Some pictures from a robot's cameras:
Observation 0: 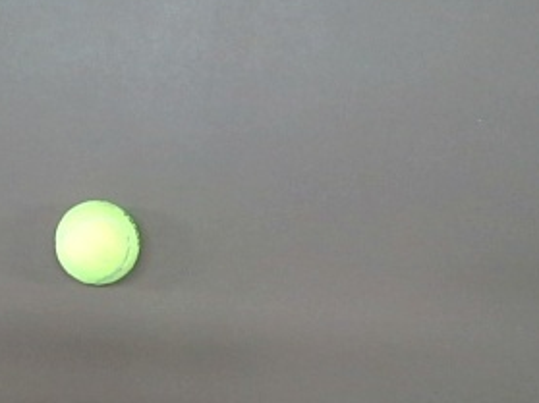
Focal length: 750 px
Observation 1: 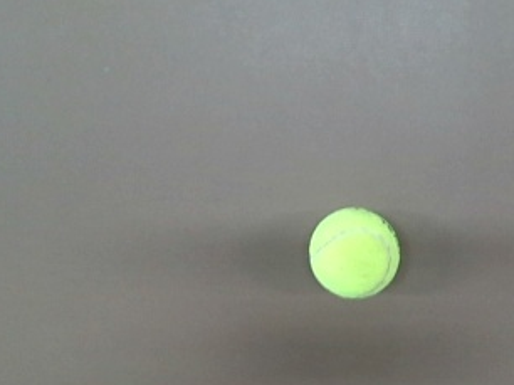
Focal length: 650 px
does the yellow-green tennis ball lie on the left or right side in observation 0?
Left.
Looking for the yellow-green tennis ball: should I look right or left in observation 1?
Right.
